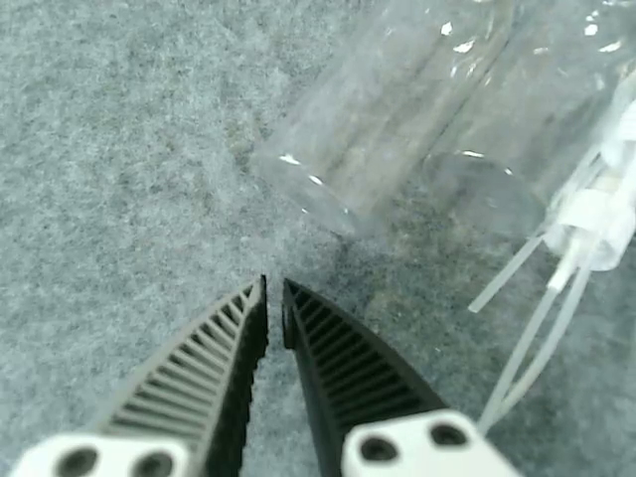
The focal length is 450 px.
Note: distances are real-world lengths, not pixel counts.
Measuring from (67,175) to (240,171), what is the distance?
0.061 m

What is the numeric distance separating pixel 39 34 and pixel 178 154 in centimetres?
7.5

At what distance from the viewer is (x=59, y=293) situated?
0.150 m

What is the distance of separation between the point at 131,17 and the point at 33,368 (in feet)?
0.427

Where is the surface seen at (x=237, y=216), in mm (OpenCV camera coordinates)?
(-27, -9, 153)

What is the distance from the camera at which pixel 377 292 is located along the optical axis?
0.147 m

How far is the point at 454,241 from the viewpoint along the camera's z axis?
0.149 m

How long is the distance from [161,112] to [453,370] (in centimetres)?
13.3

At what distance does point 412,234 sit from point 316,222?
33 millimetres

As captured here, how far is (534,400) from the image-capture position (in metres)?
0.139

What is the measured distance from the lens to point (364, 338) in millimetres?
103

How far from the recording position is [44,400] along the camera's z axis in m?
0.143

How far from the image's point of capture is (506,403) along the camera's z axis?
0.456 ft

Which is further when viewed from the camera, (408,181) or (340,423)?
(408,181)

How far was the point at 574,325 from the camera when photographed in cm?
14.3

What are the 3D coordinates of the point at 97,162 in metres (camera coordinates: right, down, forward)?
(-0.077, -0.028, 0.159)

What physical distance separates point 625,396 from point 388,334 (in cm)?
7.5

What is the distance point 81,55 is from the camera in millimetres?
168

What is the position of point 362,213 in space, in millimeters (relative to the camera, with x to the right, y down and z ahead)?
(15, -9, 145)

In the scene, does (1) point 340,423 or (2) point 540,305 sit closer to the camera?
(1) point 340,423

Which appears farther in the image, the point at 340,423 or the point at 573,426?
the point at 573,426
